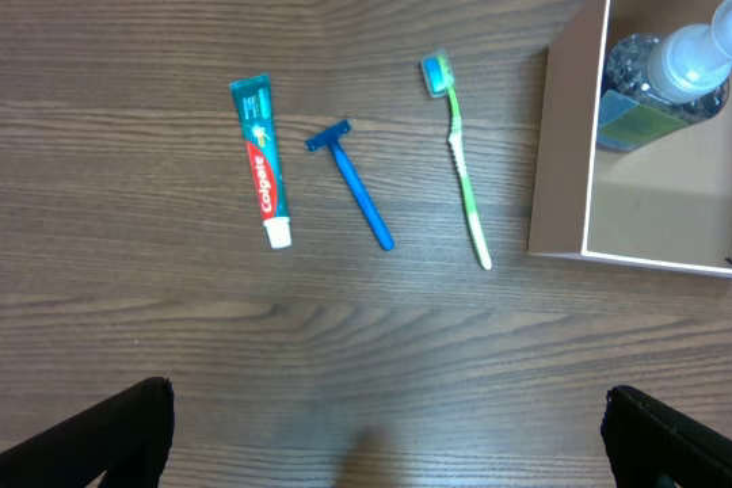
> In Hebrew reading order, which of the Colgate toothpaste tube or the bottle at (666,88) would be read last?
the Colgate toothpaste tube
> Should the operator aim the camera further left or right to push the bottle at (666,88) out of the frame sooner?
left
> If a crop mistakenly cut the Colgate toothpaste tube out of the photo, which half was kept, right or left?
right
